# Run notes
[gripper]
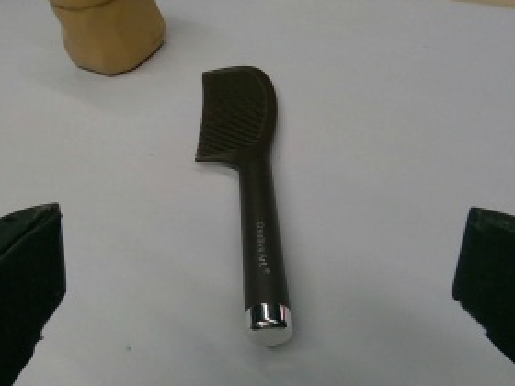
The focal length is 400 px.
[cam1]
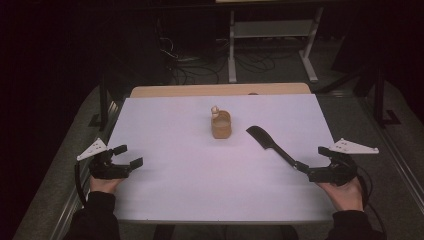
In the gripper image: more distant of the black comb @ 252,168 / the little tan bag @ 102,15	little tan bag
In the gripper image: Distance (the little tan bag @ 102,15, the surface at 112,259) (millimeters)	185
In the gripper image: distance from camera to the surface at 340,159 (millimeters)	239
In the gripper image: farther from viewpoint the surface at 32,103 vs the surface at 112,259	surface at 32,103
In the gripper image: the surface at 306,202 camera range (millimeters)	219
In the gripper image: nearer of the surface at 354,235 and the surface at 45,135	surface at 354,235
